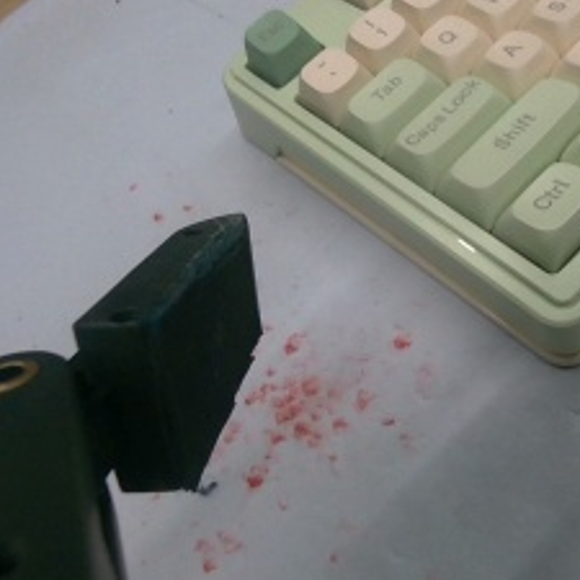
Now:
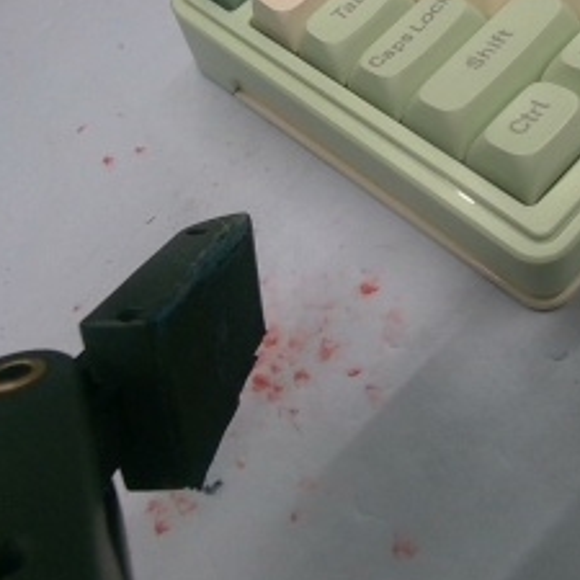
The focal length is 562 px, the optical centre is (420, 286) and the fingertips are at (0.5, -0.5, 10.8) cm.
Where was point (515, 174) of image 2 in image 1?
[539, 246]
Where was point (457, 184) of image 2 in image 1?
[484, 252]
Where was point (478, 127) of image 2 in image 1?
[504, 203]
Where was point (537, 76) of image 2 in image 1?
[557, 157]
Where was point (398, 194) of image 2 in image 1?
[429, 257]
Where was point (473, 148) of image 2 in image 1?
[500, 221]
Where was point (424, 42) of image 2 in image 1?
[455, 123]
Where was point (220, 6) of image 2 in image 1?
[268, 83]
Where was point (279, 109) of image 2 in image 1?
[319, 175]
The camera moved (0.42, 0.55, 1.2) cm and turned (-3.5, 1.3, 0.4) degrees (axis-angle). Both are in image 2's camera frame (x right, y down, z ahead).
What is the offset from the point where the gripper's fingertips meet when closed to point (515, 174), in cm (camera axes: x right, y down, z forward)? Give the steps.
In image 1: (539, 246)
Lens distortion: small
With the camera's turn undone = (539, 246) rotated by (3.5, -1.3, -0.4) degrees = (526, 211)
Parallax in y = 211 − 174 = 37 px
Pixels from centre = 211 − 286 = -75 px
Depth = (focal length × move down − pixels from centre × move ahead) / parallax = (562 × 0.55 − (-75) × 1.2) / 37 = (309.1 − (-90)) / 37 = 399.1 / 37 = 10.8 cm
Right of the camera = (x − centre x) × depth / focal length = (515 − 420) × 10.8 / 562 = 1.8 cm
Down from the camera = (y − centre y) × depth / focal length = (174 − 286) × 10.8 / 562 = -2.2 cm
Offset = (right, down, depth) − fingertips = (1.8, -2.2, 10.8) − (0.5, -0.5, 10.8) = (1.3, -1.7, 0.0) cm
Between the fingers? maybe
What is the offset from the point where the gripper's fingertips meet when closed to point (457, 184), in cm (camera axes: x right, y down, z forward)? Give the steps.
In image 1: (484, 252)
Lens distortion: small
With the camera's turn undone = (484, 252) rotated by (3.5, -1.3, -0.4) degrees = (471, 217)
Parallax in y = 217 − 184 = 33 px
Pixels from centre = 217 − 286 = -69 px
Depth = (focal length × move down − pixels from centre × move ahead) / parallax = (562 × 0.55 − (-69) × 1.2) / 33 = (309.1 − (-82.8)) / 33 = 391.9 / 33 = 11.9 cm
Right of the camera = (x − centre x) × depth / focal length = (457 − 420) × 11.9 / 562 = 0.8 cm
Down from the camera = (y − centre y) × depth / focal length = (184 − 286) × 11.9 / 562 = -2.2 cm
Offset = (right, down, depth) − fingertips = (0.8, -2.2, 11.9) − (0.5, -0.5, 10.8) = (0.3, -1.7, 1.1) cm
Between the fingers? no
